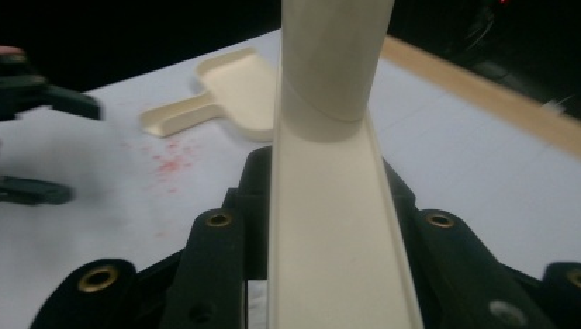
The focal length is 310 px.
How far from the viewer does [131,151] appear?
311 mm

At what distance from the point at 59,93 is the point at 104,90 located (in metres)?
0.158

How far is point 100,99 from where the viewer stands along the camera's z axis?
0.372 meters

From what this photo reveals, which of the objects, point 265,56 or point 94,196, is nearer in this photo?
point 94,196

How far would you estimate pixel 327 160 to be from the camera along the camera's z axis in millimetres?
87

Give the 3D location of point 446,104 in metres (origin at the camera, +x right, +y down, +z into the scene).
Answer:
(0.187, -0.072, 0.366)

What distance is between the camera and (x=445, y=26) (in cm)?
159.9

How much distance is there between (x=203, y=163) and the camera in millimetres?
300

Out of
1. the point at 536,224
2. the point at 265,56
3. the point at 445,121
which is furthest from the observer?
the point at 265,56

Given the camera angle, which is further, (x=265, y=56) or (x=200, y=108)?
(x=265, y=56)

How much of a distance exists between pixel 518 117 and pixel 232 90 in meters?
0.350

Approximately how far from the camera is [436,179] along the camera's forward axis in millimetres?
287

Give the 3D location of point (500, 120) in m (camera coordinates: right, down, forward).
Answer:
(0.239, -0.051, 0.349)

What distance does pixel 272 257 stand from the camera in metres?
0.068

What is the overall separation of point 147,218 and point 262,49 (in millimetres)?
305

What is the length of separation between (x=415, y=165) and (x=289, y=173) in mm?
248

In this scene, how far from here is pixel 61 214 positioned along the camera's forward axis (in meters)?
0.261

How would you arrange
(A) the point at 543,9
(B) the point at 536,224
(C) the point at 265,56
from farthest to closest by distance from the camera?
(A) the point at 543,9, (C) the point at 265,56, (B) the point at 536,224

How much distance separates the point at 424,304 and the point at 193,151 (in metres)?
0.281

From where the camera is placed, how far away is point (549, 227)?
0.829 ft

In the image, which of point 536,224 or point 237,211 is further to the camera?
point 536,224

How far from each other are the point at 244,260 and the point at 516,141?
0.364 m

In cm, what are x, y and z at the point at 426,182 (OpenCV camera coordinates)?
(12.7, 1.6, 28.4)
